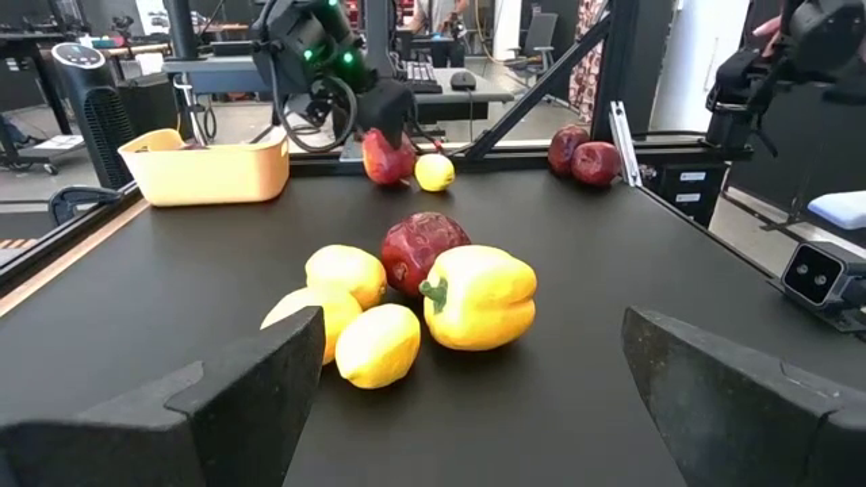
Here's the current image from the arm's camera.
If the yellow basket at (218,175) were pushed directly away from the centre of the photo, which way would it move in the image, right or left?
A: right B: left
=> B: left
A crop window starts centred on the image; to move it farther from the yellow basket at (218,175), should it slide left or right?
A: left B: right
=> B: right
